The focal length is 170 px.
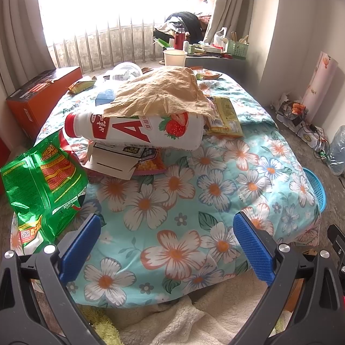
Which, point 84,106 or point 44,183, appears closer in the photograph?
point 44,183

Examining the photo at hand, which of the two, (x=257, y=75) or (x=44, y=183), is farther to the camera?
(x=257, y=75)

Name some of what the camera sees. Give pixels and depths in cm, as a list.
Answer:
- flattened carton (112, 161): 23.6 cm
- yellow snack packet (223, 119): 30.1 cm
- orange box (42, 96): 64.6 cm
- green snack bag (45, 181): 22.8 cm
- floral quilt (179, 207): 23.0 cm

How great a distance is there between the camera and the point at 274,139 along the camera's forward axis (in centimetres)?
32.4

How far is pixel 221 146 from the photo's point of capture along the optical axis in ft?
0.986

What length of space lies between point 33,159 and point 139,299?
0.294 metres

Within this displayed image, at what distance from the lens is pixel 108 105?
0.200 m

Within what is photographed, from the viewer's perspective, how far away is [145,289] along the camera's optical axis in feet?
0.551

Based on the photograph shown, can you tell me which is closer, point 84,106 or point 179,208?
point 179,208

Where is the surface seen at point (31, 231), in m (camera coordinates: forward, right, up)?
(0.169, -0.207, -0.089)

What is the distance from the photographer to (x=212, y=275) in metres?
0.185

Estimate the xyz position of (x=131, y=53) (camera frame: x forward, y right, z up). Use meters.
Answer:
(1.828, -0.558, 1.644)

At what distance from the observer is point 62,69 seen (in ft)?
2.709

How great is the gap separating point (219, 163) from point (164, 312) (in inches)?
9.86

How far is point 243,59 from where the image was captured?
1048 millimetres

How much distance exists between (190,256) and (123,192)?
131mm

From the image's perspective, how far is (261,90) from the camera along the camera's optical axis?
47.39 inches

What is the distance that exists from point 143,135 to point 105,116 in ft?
0.183
